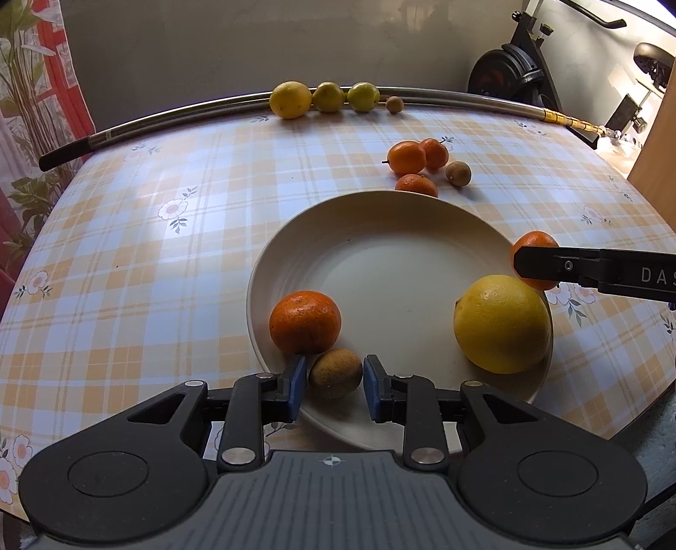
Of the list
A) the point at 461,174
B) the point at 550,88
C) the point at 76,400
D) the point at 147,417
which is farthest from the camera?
the point at 550,88

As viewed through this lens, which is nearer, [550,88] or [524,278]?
[524,278]

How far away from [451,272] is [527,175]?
230mm

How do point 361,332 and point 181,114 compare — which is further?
point 181,114

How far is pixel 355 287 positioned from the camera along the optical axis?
8.66 inches

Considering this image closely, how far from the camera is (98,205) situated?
287 mm

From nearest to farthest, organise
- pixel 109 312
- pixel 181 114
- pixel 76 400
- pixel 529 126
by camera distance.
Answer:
pixel 76 400
pixel 109 312
pixel 181 114
pixel 529 126

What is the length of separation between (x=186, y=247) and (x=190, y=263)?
2.0cm

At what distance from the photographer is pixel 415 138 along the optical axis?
0.381 meters

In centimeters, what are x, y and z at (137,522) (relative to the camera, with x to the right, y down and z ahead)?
(-3.5, 4.2, 3.4)

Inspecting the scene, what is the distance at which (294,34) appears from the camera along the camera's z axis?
3.535 ft

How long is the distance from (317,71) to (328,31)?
0.203 meters

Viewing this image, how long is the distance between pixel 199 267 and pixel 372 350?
14.4 cm

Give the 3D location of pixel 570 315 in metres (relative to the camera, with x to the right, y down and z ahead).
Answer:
(0.190, 0.032, 0.211)

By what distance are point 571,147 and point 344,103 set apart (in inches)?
16.28

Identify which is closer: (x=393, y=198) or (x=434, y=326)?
(x=434, y=326)

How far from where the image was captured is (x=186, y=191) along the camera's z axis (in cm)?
29.6

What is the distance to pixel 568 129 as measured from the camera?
0.522 metres

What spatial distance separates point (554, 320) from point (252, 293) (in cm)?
22.2

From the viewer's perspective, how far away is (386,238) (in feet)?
0.820

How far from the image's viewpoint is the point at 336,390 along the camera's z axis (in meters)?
0.139

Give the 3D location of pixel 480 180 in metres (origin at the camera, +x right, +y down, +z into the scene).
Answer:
(0.159, -0.106, 0.324)

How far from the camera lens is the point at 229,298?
21.5cm
